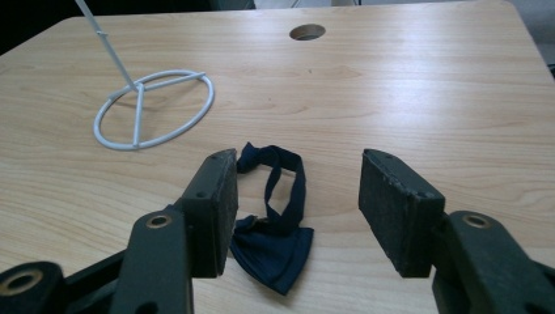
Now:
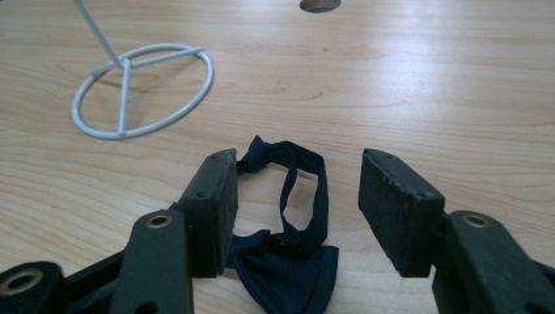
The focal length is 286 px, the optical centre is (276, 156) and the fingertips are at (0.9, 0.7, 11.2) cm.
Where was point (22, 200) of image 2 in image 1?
[53, 201]
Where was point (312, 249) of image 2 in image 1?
[290, 228]
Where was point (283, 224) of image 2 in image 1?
[267, 210]
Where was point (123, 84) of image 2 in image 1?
[138, 104]
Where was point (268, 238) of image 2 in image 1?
[255, 220]
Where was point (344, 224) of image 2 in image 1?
[320, 211]
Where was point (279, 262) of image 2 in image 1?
[263, 239]
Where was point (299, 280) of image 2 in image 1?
[278, 252]
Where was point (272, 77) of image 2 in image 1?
[264, 96]
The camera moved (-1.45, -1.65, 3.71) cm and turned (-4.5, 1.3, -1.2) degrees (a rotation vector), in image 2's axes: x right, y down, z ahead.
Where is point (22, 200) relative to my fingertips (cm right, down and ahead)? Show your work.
In image 1: (53, 201)
Lens distortion: small
With the camera's turn undone = (53, 201) rotated by (4.5, -1.3, 1.2) degrees = (44, 174)
Disparity in y = 174 - 200 = -26 px
Pixels from centre = 174 - 156 = 18 px
Depth = (focal length · move down - pixels from centre · move ahead) / disparity = (286 · (-1.65) - 18 · 3.71) / (-26) = (-471.9 - 66.78) / (-26) = -538.68 / (-26) = 20.7 cm
Right of the camera ≈ -18.6 cm
Down from the camera ≈ 3.2 cm
From the fingertips = (right, down, depth) - fingertips = (-18.6, 3.2, 20.7) - (0.9, 0.7, 11.2) = (-19.5, 2.5, 9.5) cm
Between the fingers? no
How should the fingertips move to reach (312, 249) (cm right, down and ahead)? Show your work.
In image 1: (290, 228)
Lens distortion: small
With the camera's turn undone = (290, 228) rotated by (4.5, -1.3, 1.2) degrees = (282, 205)
Disparity in y = 205 - 249 = -44 px
Pixels from centre = 205 - 156 = 49 px
Depth = (focal length · move down - pixels from centre · move ahead) / disparity = (286 · (-1.65) - 49 · 3.71) / (-44) = (-471.9 - 181.79) / (-44) = -653.69 / (-44) = 14.9 cm
Right of the camera = (x - centre x) · depth / focal length = (312 - 276) · 14.9 / 286 = 1.9 cm
Down from the camera = (y - centre y) · depth / focal length = (249 - 156) · 14.9 / 286 = 4.8 cm
From the fingertips = (right, down, depth) - fingertips = (1.9, 4.8, 14.9) - (0.9, 0.7, 11.2) = (1.0, 4.1, 3.7) cm
Between the fingers? no
